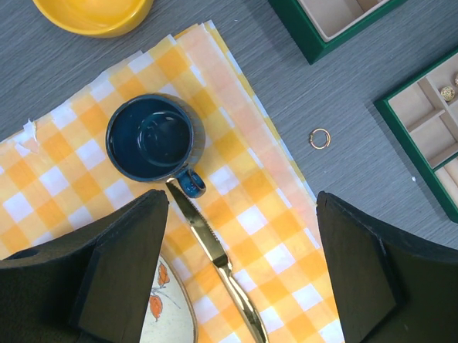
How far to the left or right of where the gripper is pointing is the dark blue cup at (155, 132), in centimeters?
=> 9.2 left
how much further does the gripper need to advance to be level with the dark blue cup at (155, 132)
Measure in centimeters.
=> 14.4
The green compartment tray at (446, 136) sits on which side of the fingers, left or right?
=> right
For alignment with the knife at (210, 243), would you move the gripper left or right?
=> left
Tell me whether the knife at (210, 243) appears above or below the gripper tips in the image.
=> Below
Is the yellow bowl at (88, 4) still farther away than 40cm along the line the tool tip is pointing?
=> No
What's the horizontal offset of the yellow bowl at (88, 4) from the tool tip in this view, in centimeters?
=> 15.2 left
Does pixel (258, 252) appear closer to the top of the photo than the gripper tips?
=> No
